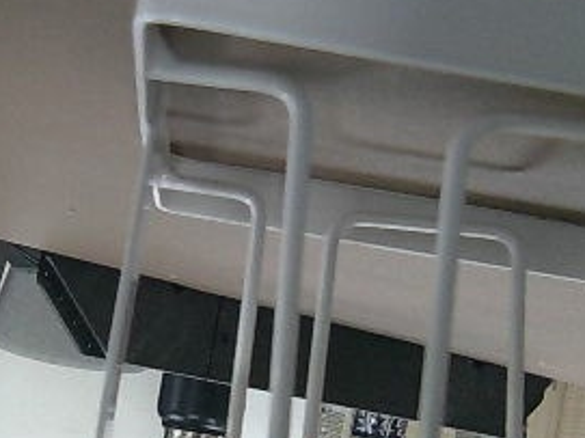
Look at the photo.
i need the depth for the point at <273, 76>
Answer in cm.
15.7
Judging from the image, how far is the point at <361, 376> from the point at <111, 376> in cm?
45.0
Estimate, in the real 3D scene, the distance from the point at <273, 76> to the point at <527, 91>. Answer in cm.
4.4
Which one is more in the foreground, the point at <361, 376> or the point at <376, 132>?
point at <376, 132>
